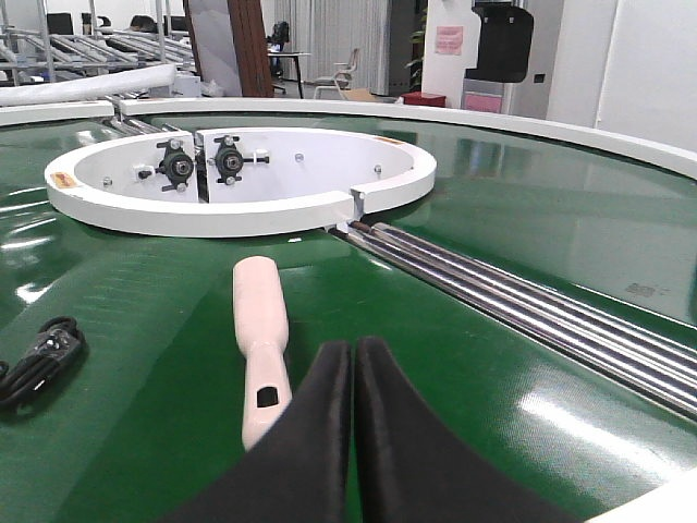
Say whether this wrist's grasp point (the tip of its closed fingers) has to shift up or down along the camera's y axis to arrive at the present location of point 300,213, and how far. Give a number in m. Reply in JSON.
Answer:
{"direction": "up", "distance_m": 0.070}

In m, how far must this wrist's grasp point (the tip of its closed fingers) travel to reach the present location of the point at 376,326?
0.373

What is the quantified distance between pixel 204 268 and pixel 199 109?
115.7cm

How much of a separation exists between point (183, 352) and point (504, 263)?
1.253 feet

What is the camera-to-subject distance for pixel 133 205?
66.7 cm

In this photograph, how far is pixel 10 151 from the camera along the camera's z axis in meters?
1.079

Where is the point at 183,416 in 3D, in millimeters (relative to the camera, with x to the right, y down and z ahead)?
(-115, 119, 373)

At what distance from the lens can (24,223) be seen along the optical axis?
0.706 meters

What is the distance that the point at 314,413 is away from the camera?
3.37 inches

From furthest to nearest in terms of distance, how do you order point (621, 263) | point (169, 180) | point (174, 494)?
point (169, 180)
point (621, 263)
point (174, 494)

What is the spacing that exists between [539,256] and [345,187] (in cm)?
57.8

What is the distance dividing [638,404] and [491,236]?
13.78 inches

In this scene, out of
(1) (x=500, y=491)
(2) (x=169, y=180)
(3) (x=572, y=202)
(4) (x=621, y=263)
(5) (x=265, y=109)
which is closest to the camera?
(1) (x=500, y=491)

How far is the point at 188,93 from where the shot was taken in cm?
203.3

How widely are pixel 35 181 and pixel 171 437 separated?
2.312 feet

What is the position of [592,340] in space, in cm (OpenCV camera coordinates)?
(21.2, 8.4, 47.7)

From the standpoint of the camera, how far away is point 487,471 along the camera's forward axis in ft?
0.224

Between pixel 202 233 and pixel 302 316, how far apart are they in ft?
0.738

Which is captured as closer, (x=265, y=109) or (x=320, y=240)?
(x=320, y=240)

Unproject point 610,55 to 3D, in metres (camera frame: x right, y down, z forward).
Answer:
(1.553, -1.138, 3.262)

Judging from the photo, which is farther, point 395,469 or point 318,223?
point 318,223

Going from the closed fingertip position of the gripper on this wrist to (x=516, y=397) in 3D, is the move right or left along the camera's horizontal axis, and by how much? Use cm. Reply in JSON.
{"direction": "right", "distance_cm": 12.2}

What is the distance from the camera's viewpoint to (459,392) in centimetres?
40.4

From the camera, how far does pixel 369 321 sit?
1.633 ft

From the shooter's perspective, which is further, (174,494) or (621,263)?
(621,263)

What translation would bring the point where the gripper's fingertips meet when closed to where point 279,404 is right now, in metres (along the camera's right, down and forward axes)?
(-0.034, 0.045, 0.133)

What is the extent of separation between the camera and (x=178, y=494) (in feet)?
1.027
